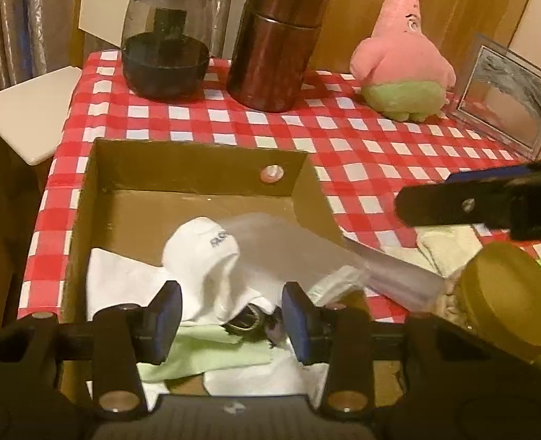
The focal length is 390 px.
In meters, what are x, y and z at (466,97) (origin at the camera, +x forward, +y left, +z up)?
(0.647, -0.377, 0.222)

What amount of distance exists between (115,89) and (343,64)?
0.42 m

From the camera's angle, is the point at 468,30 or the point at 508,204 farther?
the point at 468,30

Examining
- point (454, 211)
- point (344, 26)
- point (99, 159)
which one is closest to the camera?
point (454, 211)

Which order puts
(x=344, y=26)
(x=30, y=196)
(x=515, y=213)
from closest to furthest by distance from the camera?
(x=515, y=213)
(x=344, y=26)
(x=30, y=196)

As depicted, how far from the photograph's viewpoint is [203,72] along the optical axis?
1.662 ft

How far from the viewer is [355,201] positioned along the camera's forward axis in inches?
18.13

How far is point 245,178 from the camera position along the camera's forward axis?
397 mm

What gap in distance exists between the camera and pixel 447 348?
80 mm

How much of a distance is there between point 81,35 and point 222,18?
0.53 m

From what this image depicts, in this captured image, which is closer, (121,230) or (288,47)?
(121,230)

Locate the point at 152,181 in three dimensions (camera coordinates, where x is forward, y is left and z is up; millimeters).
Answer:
(373, 117, 38)

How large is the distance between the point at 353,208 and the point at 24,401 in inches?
16.73

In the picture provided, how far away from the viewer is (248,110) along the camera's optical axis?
536 mm

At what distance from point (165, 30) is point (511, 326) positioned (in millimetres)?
473

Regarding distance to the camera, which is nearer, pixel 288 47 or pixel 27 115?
pixel 288 47

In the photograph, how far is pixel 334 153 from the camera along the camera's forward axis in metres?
0.51

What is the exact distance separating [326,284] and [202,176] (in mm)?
183

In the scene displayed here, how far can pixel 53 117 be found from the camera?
3.015 ft

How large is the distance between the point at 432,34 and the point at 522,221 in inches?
27.35

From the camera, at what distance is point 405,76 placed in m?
0.55

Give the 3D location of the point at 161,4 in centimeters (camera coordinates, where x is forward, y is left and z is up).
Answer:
(40.6, 12.8, 26.0)

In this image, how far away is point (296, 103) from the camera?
22.87 inches
